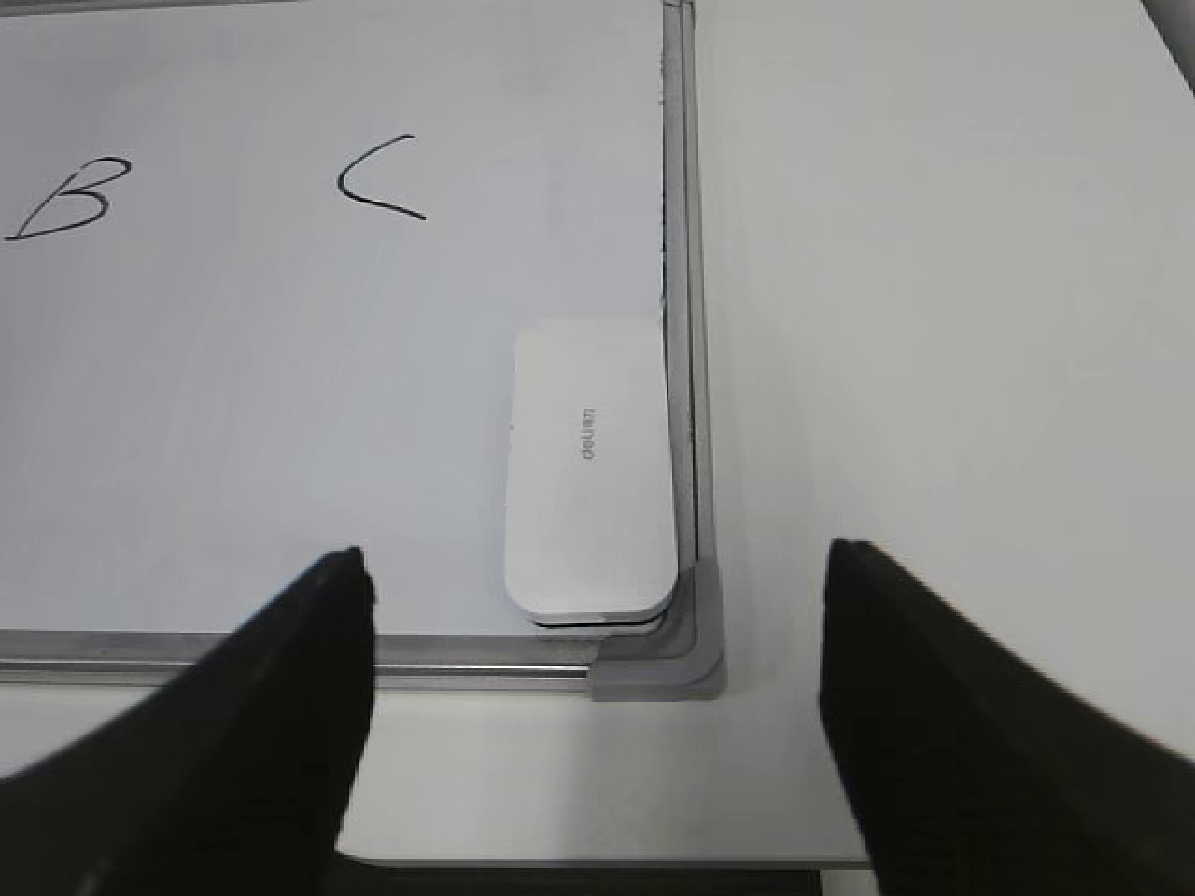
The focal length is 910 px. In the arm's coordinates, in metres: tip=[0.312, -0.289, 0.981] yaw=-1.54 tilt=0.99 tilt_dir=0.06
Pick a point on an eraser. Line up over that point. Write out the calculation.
Eraser: at (589, 467)
Where the gripper would land: (615, 837)
Offset right in the picture ≈ -0.007 m
Offset up in the picture ≈ 0.127 m
Picture right, in the arm's axes = (cos(yaw), sin(yaw)) = (cos(-1.54), sin(-1.54)) = (0.031, -1.000)
Picture up, in the arm's axes = (-sin(yaw), cos(yaw)) = (1.000, 0.031)
Move = offset right · picture right + offset up · picture up = -0.007 · (0.031, -1.000) + 0.127 · (1.000, 0.031) = (0.127, 0.011) m
Goal = tip + move = (0.312, -0.289) + (0.127, 0.011) = (0.439, -0.278) m
Length of the move = √(0.127² + 0.011²) = 0.127 m
Lined up to begin with (within 0.02 m)? 0.127 ≥ 0.02, so no
